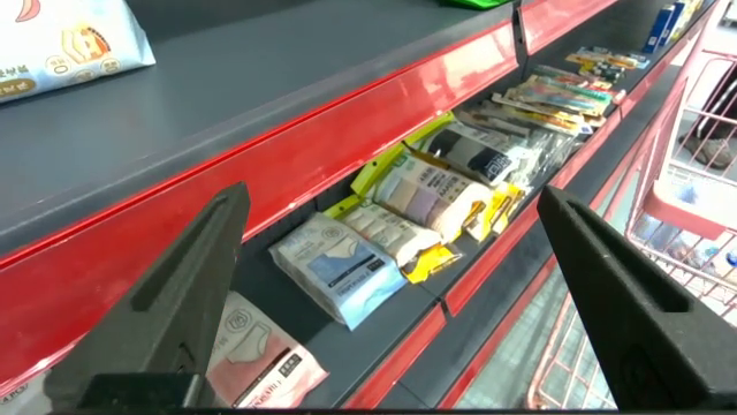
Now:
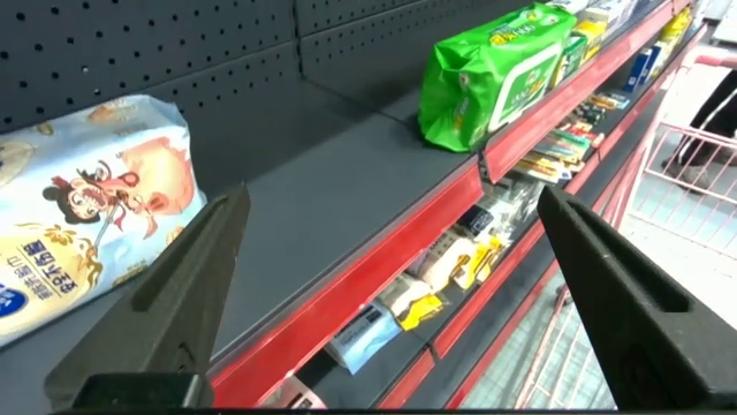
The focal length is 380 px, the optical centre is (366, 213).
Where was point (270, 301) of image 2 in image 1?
[221, 123]
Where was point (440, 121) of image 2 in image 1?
out of view
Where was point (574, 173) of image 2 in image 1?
[595, 128]
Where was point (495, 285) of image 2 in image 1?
[513, 239]
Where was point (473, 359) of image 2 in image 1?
[485, 332]
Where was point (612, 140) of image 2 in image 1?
[633, 98]
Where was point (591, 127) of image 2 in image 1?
[610, 85]
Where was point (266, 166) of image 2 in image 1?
[236, 19]
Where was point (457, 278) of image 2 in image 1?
[471, 229]
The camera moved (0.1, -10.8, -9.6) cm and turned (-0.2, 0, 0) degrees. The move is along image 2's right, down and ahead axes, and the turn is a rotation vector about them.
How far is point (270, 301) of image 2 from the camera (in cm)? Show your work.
In image 1: (221, 123)
Lens distortion: small
Without the rotation = (221, 123) rotated by (0.2, 0, 0) degrees = (221, 122)
Disparity in y = 122 - 301 = -179 px
Pixels from centre = 122 - 213 = -91 px
Depth = (focal length * move down - pixels from centre * move ahead) / disparity = (380 * (-10.8) - (-91) * (-9.6)) / (-179) = (-4104 - 873.6) / (-179) = -4977.6 / (-179) = 27.8 cm
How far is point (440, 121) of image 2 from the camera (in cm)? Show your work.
In image 1: out of view, so can't triangulate
Depth: about 40.1 cm
